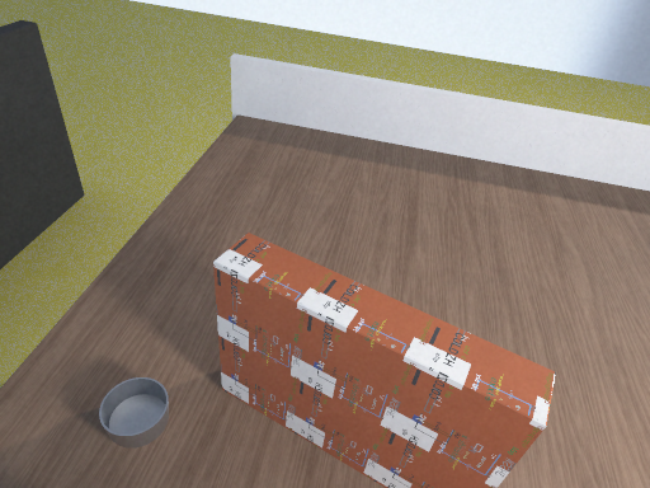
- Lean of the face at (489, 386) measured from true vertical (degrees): 90 degrees
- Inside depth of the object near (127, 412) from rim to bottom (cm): 2.2 centimeters
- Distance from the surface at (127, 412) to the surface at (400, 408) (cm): 25.4 centimeters
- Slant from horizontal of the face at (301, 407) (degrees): 90 degrees
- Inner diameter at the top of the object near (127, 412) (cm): 5.3 centimeters
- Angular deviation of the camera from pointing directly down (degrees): 51 degrees
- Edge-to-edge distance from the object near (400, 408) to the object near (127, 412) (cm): 4.9 centimeters
